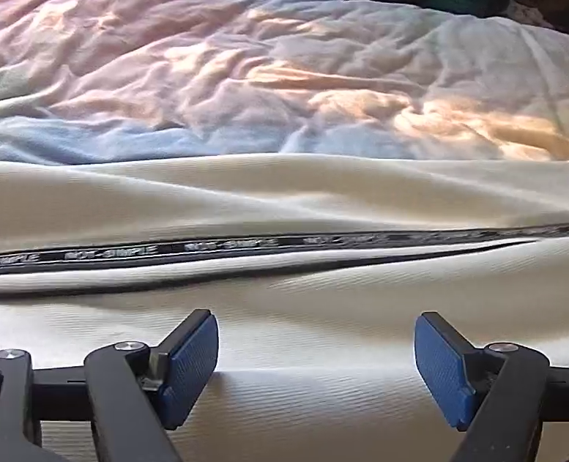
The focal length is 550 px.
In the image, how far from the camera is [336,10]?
0.62 metres

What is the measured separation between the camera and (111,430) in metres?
0.07

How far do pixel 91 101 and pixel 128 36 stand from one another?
132 millimetres

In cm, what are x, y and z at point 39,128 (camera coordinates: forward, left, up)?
(34.6, 17.0, 6.8)

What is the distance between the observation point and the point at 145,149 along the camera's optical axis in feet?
1.11

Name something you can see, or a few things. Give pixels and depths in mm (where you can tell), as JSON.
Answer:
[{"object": "bed", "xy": [204, 69], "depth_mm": 460}, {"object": "cream garment", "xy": [314, 296]}]

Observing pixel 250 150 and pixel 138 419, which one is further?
pixel 250 150

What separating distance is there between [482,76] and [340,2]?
0.22 meters

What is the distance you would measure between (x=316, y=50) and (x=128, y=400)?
48.6 cm

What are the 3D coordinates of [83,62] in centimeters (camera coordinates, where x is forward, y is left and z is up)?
(44.0, 17.8, 14.4)

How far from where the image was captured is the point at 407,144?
40.3 centimetres

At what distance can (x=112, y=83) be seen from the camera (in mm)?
421

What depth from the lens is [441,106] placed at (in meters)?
0.47

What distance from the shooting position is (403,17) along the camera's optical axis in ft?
2.10

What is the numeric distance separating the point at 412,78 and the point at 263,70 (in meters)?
0.15

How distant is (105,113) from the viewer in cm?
38.3
